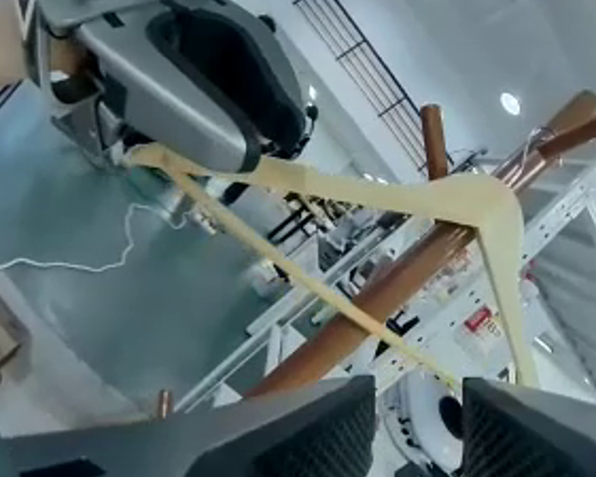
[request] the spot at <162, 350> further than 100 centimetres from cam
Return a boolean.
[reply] True
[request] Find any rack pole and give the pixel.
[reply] <376, 285>
